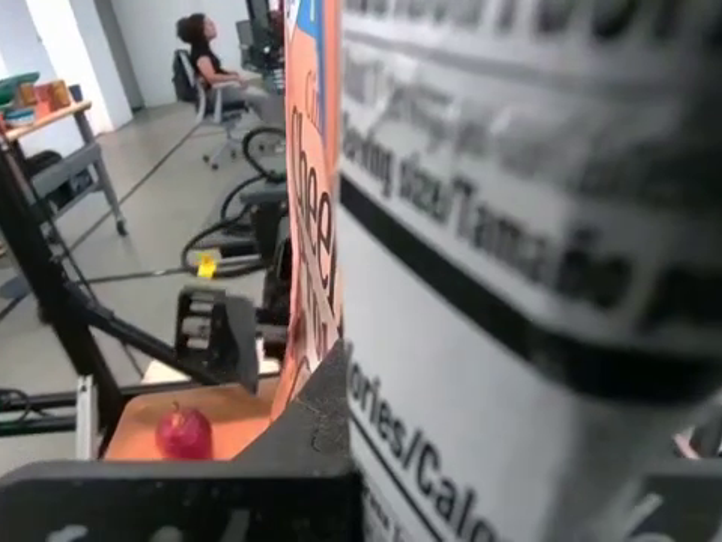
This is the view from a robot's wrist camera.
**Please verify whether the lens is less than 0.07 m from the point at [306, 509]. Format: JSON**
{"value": true}

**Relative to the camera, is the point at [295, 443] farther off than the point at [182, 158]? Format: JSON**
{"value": false}

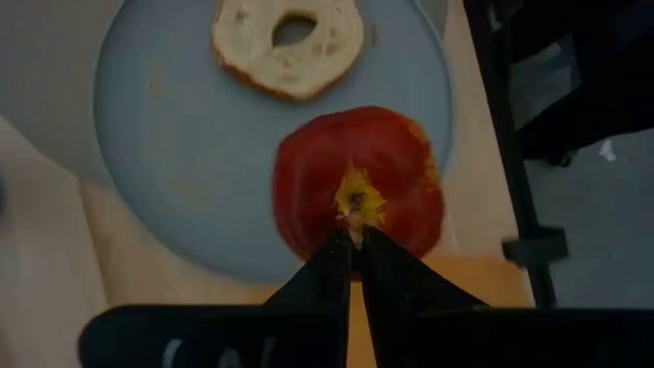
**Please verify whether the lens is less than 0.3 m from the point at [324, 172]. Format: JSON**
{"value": true}

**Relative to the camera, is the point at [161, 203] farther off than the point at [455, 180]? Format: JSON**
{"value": false}

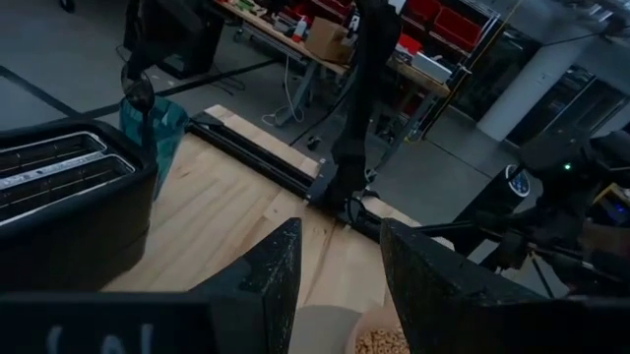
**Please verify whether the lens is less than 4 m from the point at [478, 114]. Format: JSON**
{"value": false}

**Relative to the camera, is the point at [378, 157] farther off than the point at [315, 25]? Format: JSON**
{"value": true}

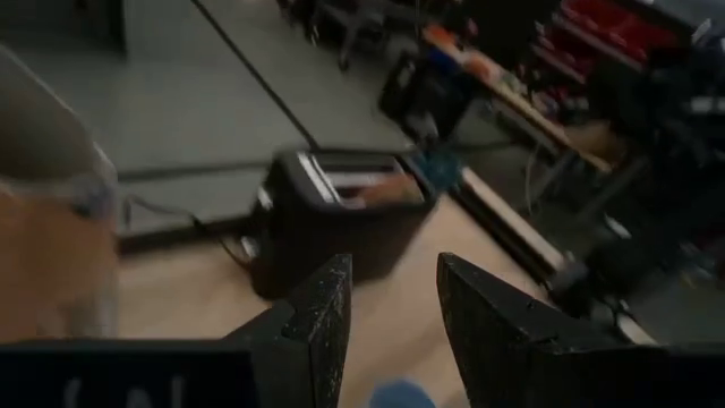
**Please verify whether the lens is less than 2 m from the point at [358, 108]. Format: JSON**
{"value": false}

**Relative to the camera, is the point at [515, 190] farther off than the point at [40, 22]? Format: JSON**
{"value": true}

